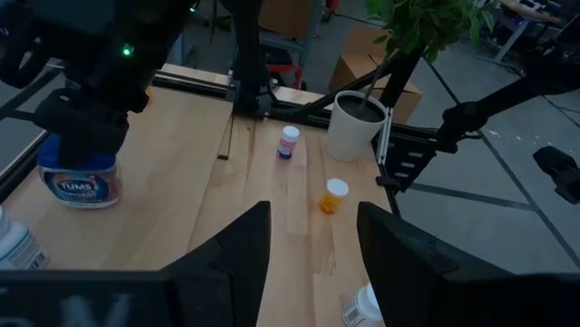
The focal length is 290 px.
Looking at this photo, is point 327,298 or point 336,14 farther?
point 336,14

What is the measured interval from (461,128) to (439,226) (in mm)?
1213

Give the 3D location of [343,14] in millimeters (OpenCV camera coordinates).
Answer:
(835, -2422, 4680)

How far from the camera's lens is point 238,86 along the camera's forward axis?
29.95 inches

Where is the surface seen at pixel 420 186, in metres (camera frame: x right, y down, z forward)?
(0.920, 0.145, 2.100)

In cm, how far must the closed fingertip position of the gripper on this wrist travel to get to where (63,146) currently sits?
28.2

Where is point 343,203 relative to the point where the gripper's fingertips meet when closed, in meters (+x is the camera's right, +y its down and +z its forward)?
(0.103, 0.064, 0.543)

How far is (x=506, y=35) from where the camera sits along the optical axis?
493.7 centimetres

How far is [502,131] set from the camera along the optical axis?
3059 millimetres

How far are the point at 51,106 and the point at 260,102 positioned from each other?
0.614m

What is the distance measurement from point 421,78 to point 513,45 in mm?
2624

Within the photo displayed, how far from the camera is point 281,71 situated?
2.485 m

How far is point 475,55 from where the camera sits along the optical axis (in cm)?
476.8

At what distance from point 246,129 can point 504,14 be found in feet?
18.653

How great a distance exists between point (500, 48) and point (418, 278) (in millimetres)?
6220

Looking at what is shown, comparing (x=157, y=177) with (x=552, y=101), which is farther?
(x=552, y=101)

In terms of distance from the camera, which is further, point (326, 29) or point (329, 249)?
point (326, 29)

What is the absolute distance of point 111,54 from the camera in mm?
239

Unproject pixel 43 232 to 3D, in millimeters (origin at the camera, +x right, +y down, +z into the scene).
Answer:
(-270, 71, 316)

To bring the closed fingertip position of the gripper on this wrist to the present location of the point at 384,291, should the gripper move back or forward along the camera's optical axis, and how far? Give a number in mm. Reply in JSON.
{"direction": "back", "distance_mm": 25}

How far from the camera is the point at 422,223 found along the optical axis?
72.70 inches

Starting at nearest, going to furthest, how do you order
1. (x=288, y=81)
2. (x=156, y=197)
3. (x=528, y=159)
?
(x=156, y=197)
(x=288, y=81)
(x=528, y=159)

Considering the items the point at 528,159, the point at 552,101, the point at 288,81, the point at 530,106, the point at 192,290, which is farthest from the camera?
the point at 552,101

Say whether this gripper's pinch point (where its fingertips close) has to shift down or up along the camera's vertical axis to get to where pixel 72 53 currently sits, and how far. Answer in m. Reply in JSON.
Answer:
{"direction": "up", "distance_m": 0.109}

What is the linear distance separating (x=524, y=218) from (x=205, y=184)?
8.279ft

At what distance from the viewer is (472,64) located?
4420 millimetres

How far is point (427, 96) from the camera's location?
10.513 feet
